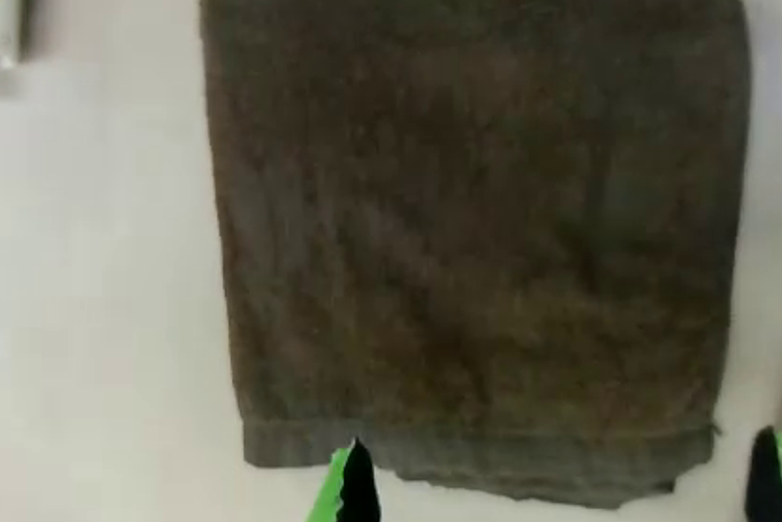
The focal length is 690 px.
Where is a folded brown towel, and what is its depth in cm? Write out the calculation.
Pixel: (473, 218)
Endpoints: (220, 225), (735, 245)
Size in the image = √((735 − 220)² + (245 − 225)²) = 515 px
True size ≈ 16.2 cm
Depth = focal length × true size ÷ size in the image = 690 × 16.2 ÷ 515 = 21.7 cm
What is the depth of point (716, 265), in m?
0.193
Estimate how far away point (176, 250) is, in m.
0.232
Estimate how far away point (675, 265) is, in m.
0.193
